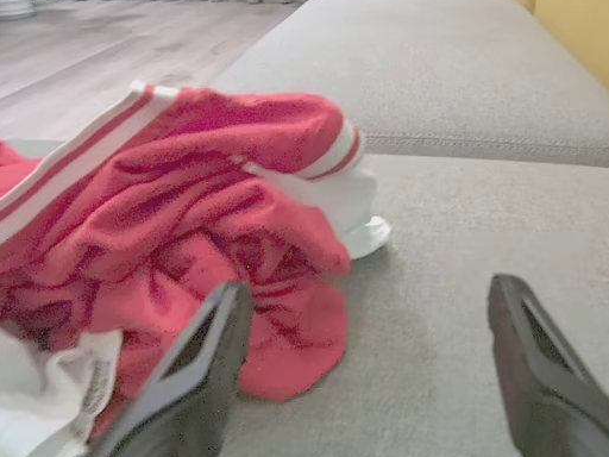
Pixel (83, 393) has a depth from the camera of 21.9 cm.
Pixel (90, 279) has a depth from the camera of 22.8 cm.
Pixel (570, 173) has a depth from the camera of 42.9 cm.
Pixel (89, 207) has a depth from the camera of 22.1 cm.
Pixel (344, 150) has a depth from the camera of 24.4 cm.
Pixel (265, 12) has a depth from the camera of 346.1 cm.
